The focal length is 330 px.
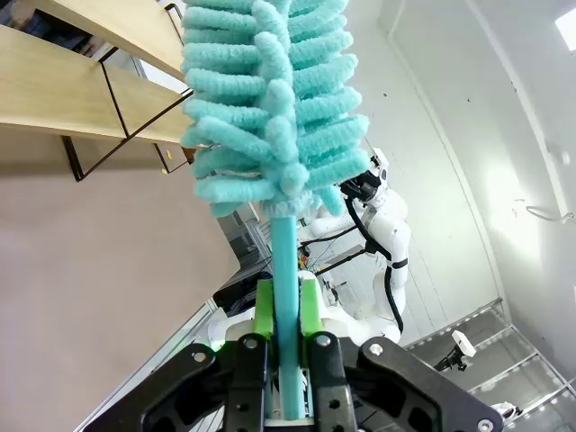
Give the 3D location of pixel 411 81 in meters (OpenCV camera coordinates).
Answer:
(1.366, -1.550, 3.235)

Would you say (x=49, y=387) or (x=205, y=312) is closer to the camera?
(x=49, y=387)

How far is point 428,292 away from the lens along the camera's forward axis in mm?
3622

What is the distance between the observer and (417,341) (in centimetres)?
373.2

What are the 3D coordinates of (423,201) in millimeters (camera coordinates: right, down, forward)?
(1505, -223, 3445)

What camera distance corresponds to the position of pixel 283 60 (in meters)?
0.096

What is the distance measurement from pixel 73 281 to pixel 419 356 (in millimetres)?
3907

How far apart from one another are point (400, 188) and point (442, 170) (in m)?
0.523

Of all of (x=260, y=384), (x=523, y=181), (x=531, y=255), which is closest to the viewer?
(x=260, y=384)

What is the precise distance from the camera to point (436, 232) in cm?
347.5

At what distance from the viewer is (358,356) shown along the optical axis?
10.1 centimetres

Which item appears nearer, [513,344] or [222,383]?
[222,383]

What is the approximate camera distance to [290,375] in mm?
126

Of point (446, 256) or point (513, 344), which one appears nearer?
point (513, 344)

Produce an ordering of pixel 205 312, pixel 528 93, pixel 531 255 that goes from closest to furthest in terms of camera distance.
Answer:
pixel 205 312 → pixel 528 93 → pixel 531 255

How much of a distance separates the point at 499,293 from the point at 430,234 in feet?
4.104

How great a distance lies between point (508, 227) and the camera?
265.6 centimetres

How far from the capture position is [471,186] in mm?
3190

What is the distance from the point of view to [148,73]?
1.119 meters

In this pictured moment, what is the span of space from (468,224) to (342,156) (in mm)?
3855

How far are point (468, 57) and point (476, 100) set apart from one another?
38.6cm

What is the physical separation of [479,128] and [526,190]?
0.692m

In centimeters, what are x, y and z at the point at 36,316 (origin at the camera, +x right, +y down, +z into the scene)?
(-38.3, 14.4, 37.7)
